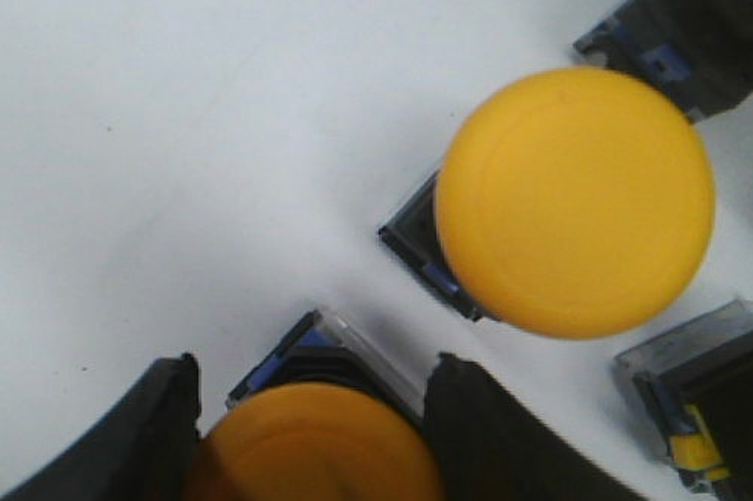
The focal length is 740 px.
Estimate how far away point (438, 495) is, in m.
0.11
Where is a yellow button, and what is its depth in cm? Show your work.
Position in the image: (574, 191)
Opposite edges: (435, 202), (712, 202)
Apparent span = 712 - 435 = 277 px
Physical span ≈ 3.8 cm
Distance from the camera = focal length × physical span / apparent span = 740 × 3.8 / 277 = 10.2 cm
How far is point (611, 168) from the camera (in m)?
0.10
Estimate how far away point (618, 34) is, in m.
0.16
